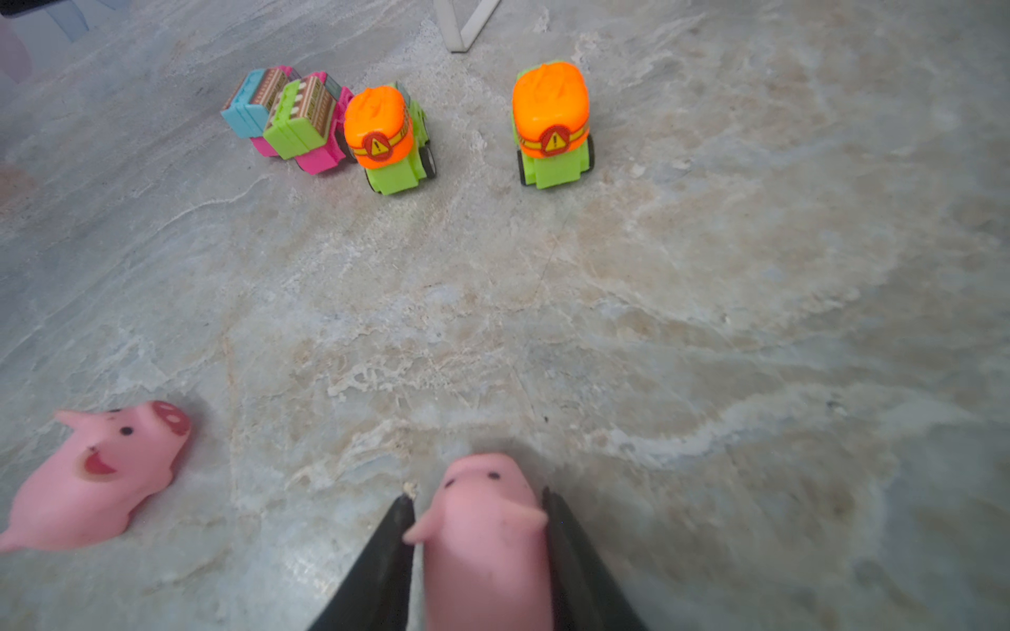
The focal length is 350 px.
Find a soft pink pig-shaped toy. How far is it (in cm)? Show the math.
Location: (482, 529)
Endpoints: (424, 547), (546, 540)
Size in the image = sqrt((546 - 424)^2 + (547 - 540)^2) = 122 px
True size ≈ 2.9 cm
Distance = focal length * true size / size in the image = 350 * 2.9 / 122 = 8.3 cm
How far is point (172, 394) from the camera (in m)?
0.147
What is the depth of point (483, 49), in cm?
20.5
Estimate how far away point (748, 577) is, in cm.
8.5
